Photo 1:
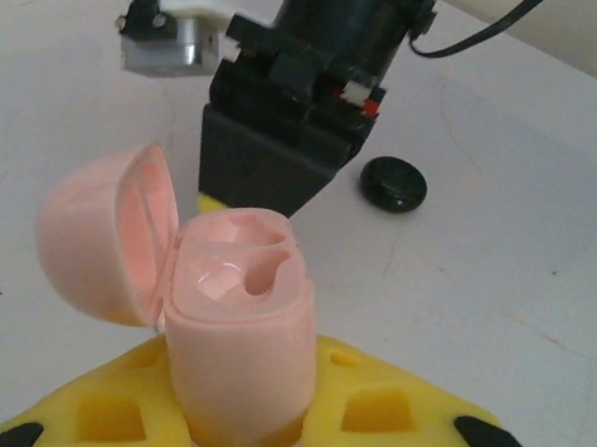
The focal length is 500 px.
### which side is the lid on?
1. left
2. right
1.

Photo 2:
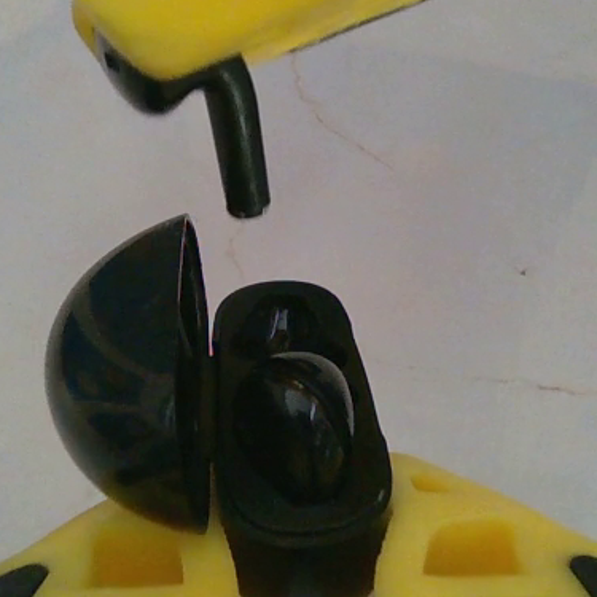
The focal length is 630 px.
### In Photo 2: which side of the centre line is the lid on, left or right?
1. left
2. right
1.

